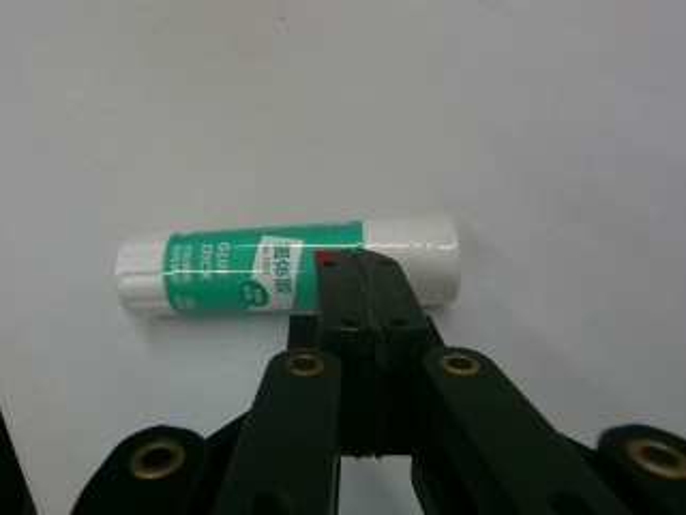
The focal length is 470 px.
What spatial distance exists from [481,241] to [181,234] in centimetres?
9.4

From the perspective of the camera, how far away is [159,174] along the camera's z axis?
17.6cm

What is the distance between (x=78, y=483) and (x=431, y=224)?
122 mm

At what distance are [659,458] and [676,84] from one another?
17.4 centimetres

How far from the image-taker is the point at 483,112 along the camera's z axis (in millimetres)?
179

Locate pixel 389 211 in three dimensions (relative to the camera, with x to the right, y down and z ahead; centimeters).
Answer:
(1.6, -1.6, 16.1)

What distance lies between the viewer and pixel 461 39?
200mm

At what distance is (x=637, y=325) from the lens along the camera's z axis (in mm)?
137

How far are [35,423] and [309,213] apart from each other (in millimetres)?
108

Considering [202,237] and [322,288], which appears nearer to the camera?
[322,288]

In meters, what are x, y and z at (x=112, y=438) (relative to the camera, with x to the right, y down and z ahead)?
(-0.067, 0.052, 0.130)

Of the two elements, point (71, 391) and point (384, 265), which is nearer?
point (384, 265)

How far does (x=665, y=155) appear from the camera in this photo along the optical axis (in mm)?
165

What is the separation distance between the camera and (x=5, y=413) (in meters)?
0.135

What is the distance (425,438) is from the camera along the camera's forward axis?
7.3cm

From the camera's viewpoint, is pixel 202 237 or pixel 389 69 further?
pixel 389 69

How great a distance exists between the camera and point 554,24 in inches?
7.87

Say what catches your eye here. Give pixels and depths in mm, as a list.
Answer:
- glue stick (226, 271): 127 mm
